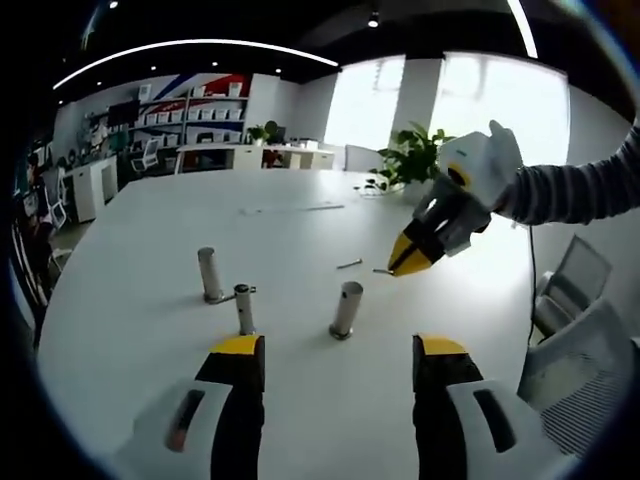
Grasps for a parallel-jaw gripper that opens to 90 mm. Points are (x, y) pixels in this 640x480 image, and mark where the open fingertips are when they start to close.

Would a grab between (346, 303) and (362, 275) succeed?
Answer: No

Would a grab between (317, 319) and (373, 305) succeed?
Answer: Yes

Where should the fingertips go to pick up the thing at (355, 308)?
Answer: [[315, 309], [375, 313]]

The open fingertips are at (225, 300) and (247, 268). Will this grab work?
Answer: No

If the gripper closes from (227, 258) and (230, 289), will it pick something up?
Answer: No

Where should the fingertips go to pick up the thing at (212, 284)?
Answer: [[185, 283], [234, 268]]

